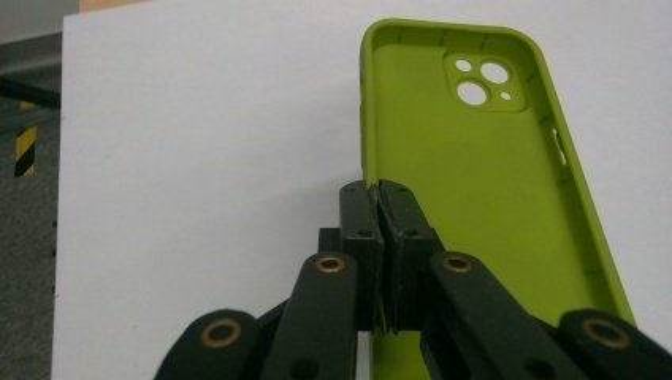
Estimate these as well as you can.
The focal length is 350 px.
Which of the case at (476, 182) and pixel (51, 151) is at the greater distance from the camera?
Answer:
Pixel (51, 151) is farther.
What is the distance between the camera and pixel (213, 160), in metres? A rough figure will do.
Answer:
Depth: 0.21 m.
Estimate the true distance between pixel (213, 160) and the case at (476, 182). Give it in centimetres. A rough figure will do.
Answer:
Roughly 16 cm.
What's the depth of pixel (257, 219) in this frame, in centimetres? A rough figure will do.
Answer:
19 cm from the camera.
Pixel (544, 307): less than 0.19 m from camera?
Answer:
Yes
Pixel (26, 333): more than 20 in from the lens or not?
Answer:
Yes
